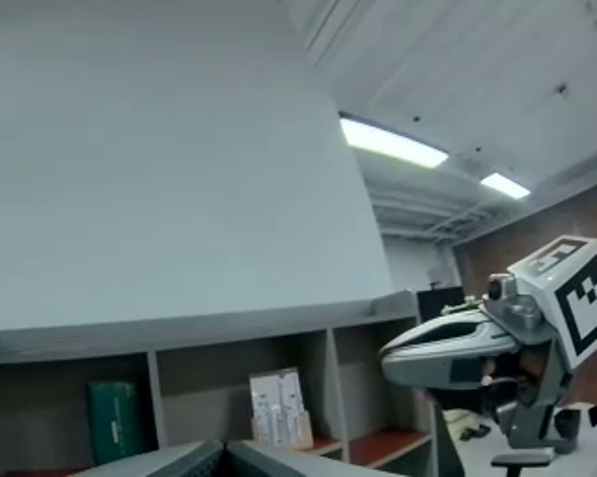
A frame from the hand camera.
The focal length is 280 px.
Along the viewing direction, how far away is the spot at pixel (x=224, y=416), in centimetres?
Its depth is about 46.0cm.
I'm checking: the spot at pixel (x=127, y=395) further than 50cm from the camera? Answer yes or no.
No
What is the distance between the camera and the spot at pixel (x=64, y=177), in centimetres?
Roughly 49.1cm.
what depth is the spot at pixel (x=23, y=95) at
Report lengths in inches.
I'd say 20.2in.
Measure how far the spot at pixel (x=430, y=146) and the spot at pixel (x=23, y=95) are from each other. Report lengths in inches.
About 97.7in, straight-line.
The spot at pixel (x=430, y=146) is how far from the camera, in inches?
I'd say 89.6in.
